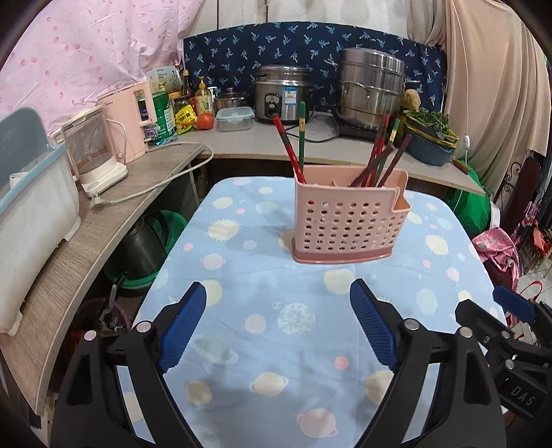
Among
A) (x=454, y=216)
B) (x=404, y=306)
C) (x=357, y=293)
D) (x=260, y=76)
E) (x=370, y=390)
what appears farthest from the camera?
(x=260, y=76)

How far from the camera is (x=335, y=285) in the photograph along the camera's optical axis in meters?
0.309

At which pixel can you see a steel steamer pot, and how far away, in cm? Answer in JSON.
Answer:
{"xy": [369, 90], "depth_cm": 58.4}

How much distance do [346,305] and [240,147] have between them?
552mm

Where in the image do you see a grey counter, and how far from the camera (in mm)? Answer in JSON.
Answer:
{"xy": [331, 148], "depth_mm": 641}

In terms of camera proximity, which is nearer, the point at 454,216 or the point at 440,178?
the point at 454,216

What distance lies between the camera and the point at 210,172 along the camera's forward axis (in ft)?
2.521

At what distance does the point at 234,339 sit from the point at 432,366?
0.289 m

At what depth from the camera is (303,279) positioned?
0.323 meters

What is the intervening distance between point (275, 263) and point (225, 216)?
0.537ft

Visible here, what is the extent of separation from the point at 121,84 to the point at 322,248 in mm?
932

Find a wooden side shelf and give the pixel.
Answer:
(86, 234)

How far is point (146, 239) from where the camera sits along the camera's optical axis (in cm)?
54.0

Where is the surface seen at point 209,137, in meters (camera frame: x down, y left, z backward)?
(-0.324, 0.254, -0.726)

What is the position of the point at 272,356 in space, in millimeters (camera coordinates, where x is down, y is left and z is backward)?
(169, 5, -232)

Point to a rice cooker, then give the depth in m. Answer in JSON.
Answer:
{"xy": [283, 93], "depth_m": 0.722}

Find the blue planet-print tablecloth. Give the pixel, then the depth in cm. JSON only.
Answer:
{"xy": [276, 327], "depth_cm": 26.3}

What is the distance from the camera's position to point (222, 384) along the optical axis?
0.652 ft

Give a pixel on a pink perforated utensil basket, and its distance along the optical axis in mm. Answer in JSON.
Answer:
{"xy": [347, 221], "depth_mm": 293}

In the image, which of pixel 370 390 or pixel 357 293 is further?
pixel 370 390

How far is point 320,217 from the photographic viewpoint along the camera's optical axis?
288 mm

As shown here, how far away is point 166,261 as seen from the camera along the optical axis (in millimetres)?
352

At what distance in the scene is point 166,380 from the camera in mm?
191
